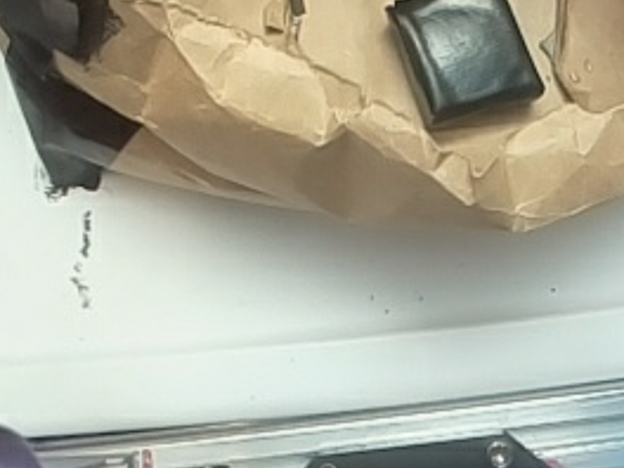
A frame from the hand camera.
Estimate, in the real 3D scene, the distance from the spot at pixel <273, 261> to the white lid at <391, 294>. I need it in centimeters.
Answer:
approximately 4.6 centimeters
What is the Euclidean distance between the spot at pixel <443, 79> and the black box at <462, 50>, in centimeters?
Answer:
approximately 1.2 centimeters
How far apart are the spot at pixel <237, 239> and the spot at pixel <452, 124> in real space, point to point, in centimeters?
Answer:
approximately 9.0 centimeters
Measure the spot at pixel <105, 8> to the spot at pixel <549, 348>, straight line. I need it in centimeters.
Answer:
approximately 19.4 centimeters
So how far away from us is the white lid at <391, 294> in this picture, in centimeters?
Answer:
approximately 29.0 centimeters
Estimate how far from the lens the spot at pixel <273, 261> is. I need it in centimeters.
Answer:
approximately 29.4 centimeters
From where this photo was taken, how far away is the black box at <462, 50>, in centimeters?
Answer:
approximately 27.2 centimeters
